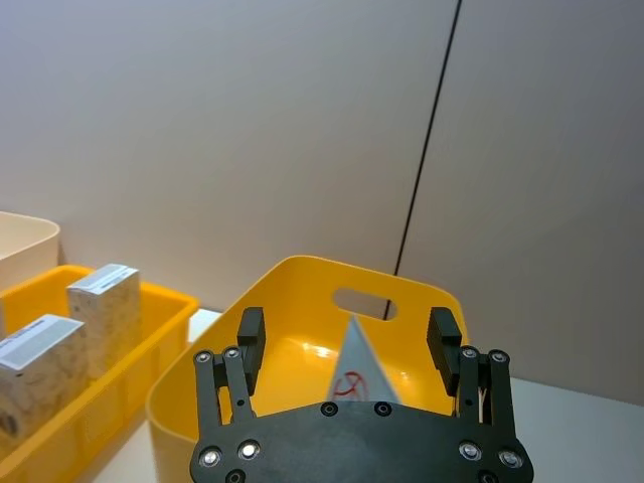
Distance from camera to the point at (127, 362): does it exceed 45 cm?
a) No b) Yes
a) No
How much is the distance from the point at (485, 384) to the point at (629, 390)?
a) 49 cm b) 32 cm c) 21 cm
a) 49 cm
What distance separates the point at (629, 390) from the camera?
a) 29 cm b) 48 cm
b) 48 cm
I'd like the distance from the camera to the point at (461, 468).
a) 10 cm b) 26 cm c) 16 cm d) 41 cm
a) 10 cm
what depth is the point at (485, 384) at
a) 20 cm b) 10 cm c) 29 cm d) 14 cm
d) 14 cm
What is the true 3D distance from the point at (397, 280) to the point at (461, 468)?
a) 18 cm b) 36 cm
b) 36 cm
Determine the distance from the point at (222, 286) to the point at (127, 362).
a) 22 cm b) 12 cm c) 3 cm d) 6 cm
a) 22 cm
